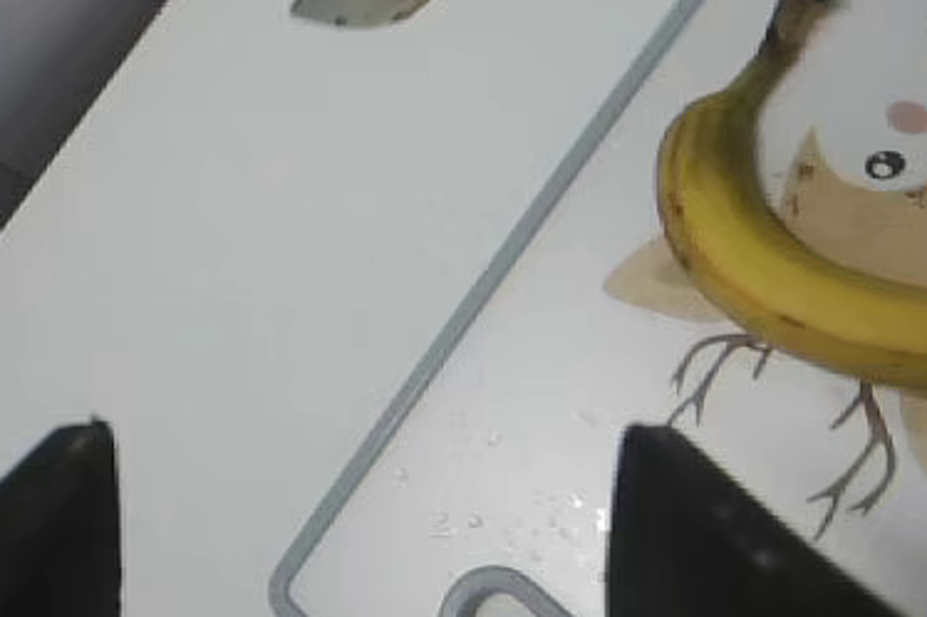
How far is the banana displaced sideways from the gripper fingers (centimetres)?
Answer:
Right: 14.7 centimetres.
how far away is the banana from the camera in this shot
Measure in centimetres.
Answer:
Around 34.7 centimetres.
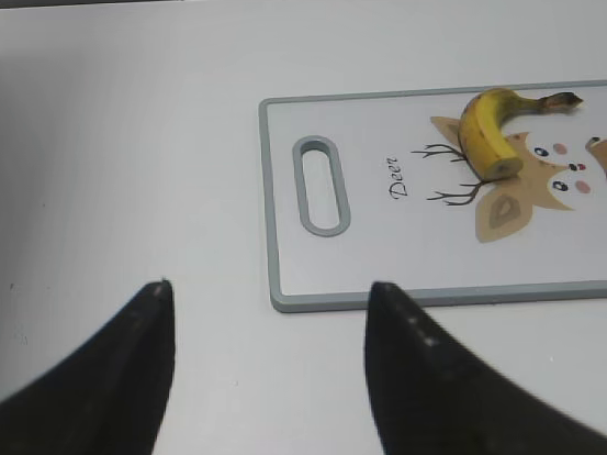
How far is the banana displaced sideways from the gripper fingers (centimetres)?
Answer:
Right: 18.2 centimetres.
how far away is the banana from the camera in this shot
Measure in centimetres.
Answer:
Around 42.9 centimetres.
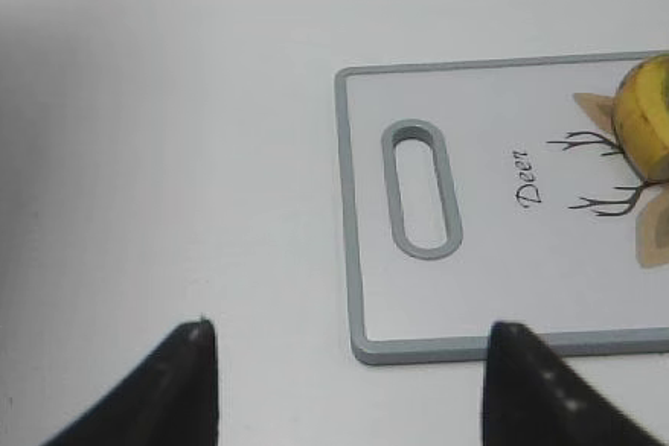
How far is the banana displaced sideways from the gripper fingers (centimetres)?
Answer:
Right: 18.2 centimetres.
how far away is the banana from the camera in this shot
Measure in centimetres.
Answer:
Around 42.9 centimetres.
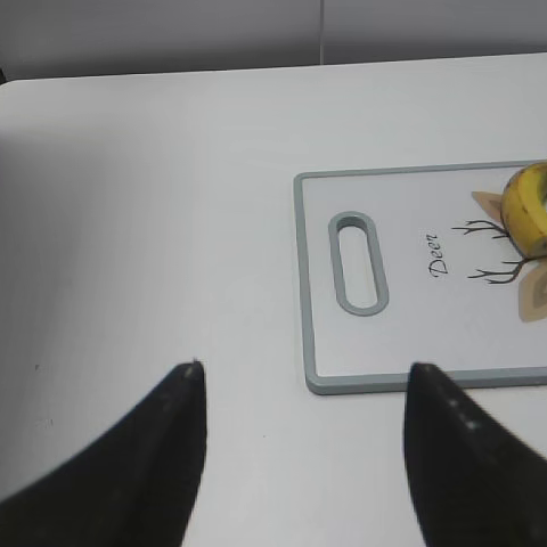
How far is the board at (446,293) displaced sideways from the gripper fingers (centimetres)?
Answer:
Right: 11.4 centimetres.
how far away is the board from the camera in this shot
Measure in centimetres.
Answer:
Around 43.0 centimetres.
